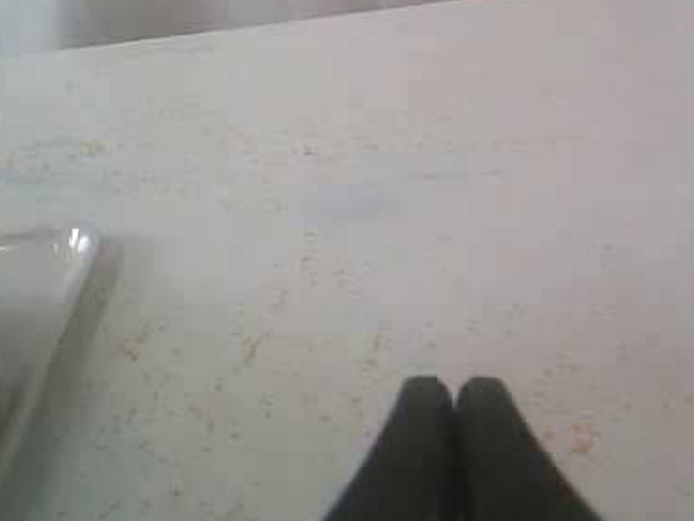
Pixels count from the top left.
The point at <278, 166> vs the point at <665, 516>, which is nearer the lens?
The point at <665, 516>

Find the distance between the point at <622, 218> and the camera. In cm, please.
42.6 cm

From where this photo was taken, how far away is the point at <173, 412> (cm)?
37.4 cm

the depth at the point at <667, 322> (cm)?
36.3 cm

Tell me the distance from the viewpoint to the point at <200, 123>. In cm, please.
58.0 cm

What's the spatial distance between the point at <665, 516> and the point at <173, 412> (cm)?
18.9 cm

For the log: distance between the point at <278, 166> and the point at <667, 322> (cm)?
24.3 cm

So how far is the point at <622, 218> from the point at <261, 45> (cm)?
34.0 cm

